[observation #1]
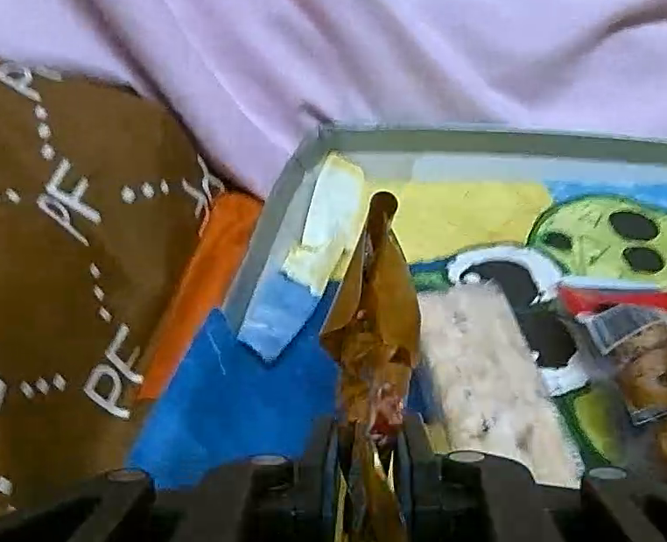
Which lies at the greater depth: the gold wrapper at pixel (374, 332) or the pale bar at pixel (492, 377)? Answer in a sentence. The pale bar is further.
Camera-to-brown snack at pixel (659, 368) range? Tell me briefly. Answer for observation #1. About 0.188 metres from the camera.
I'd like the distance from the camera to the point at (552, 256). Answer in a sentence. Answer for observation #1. It's 0.279 metres away.
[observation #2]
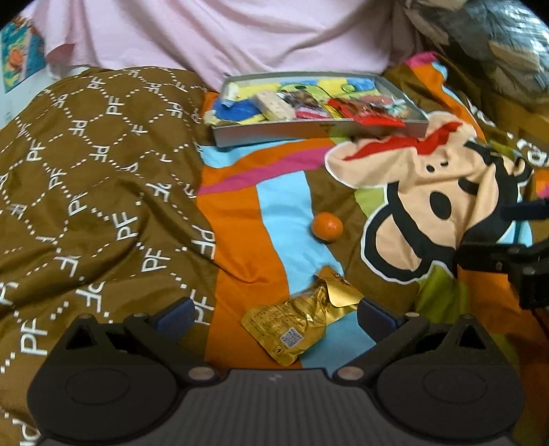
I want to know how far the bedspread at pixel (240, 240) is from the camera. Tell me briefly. Roughly 0.274 metres from the viewpoint.
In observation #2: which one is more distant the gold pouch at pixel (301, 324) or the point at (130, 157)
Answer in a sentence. The point at (130, 157) is farther.
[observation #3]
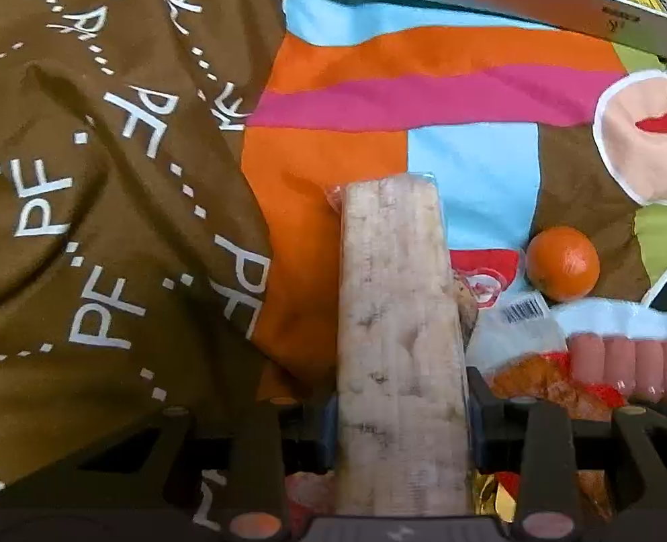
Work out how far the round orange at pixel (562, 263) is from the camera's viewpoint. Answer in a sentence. Its depth is about 0.202 metres.
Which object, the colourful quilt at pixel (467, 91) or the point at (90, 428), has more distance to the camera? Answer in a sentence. The colourful quilt at pixel (467, 91) sits farther back.
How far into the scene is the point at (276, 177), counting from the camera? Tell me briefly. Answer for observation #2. Close to 0.309 metres.
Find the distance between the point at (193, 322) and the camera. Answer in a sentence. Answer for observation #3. It's roughly 0.179 metres from the lens.
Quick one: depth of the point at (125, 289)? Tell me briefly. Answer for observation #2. About 0.191 metres.
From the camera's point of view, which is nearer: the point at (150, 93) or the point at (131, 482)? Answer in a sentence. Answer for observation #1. The point at (131, 482) is the nearer one.
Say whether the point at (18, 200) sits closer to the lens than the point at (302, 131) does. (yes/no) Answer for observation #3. Yes
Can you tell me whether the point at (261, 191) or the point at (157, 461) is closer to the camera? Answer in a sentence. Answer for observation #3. The point at (157, 461) is closer.
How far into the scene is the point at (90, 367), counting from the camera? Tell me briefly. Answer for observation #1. About 0.220 metres from the camera.
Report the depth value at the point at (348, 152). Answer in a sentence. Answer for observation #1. Its depth is about 0.323 metres.
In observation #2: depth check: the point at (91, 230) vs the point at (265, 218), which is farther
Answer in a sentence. The point at (265, 218) is more distant.
